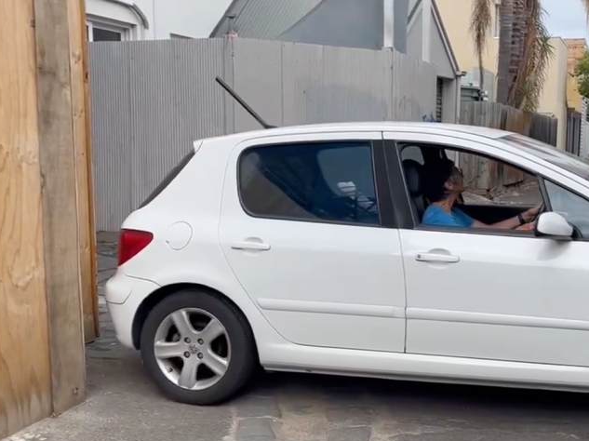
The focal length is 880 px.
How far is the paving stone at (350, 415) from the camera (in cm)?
523.4
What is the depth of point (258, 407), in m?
5.352
